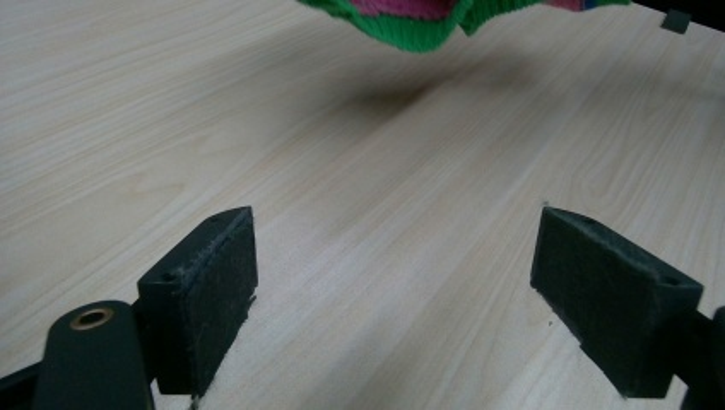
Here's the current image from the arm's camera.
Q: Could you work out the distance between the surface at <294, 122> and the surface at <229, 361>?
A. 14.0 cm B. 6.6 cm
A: A
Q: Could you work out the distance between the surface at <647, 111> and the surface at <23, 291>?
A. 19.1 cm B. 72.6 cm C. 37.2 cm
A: C
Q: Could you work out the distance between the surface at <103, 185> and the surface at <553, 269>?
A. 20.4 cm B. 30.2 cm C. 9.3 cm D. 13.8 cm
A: A
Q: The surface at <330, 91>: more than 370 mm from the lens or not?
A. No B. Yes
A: A
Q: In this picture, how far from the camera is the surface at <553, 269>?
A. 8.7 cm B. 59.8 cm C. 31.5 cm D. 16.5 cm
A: A
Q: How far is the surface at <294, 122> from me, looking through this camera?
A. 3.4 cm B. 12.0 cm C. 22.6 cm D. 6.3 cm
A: C
